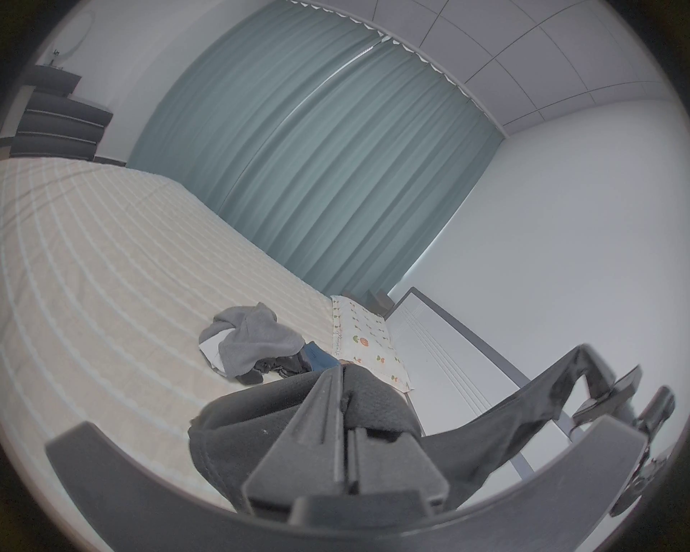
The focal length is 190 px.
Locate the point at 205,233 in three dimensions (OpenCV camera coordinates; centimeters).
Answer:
(-72.0, -22.0, 81.2)

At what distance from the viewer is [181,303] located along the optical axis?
1.348ft

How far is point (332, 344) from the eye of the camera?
821 millimetres

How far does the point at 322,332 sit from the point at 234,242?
2.403 ft

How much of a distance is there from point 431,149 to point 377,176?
597 millimetres

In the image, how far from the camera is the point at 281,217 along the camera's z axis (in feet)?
4.865

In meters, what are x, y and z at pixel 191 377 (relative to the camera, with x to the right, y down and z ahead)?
(-0.320, 0.212, 0.288)

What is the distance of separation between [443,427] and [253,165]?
81.47 inches

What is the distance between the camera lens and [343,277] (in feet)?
5.491

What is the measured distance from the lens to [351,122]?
1.311m

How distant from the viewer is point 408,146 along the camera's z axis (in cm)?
139.1

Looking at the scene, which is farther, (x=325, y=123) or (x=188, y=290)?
(x=325, y=123)

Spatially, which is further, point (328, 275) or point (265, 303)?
point (328, 275)

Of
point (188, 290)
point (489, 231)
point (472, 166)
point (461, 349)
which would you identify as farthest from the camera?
point (472, 166)

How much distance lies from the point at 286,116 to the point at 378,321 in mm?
1837

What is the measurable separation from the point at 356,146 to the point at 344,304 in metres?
1.283

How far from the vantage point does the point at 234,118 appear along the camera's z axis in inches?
47.56

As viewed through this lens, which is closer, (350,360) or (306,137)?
(350,360)

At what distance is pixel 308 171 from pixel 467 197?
1.482 m

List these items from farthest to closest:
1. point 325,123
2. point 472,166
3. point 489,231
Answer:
point 472,166 → point 325,123 → point 489,231

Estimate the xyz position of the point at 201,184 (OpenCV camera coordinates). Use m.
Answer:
(-1.308, -0.829, 1.340)

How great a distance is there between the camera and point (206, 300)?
498 millimetres

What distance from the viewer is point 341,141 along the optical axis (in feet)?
4.438
